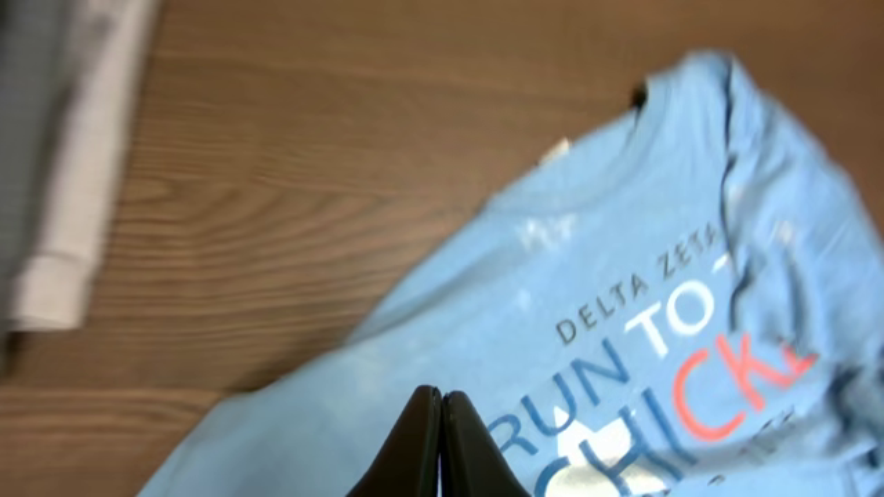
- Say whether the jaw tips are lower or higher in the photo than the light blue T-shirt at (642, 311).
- The jaw tips are lower in the photo.
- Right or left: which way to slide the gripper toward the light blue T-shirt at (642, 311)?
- Right, I think.
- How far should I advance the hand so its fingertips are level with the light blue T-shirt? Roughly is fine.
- The light blue T-shirt: 0.19 metres.
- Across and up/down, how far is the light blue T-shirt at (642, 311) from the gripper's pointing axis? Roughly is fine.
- Move 0.14 metres to the right and 0.10 metres down.
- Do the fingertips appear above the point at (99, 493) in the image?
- Yes.
